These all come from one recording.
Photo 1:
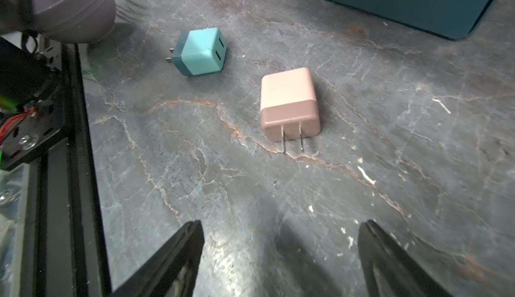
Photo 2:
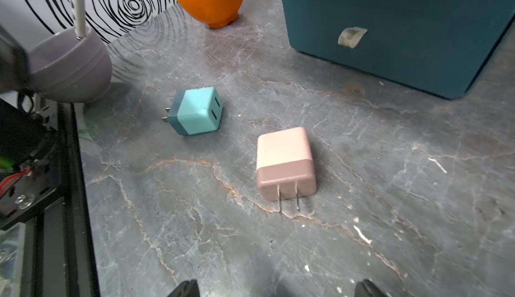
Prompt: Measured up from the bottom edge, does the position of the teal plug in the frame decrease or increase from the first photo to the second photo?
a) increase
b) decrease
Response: b)

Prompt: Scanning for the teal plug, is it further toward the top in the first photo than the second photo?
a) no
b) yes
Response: b)

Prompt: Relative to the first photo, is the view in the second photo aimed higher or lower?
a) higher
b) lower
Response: a)

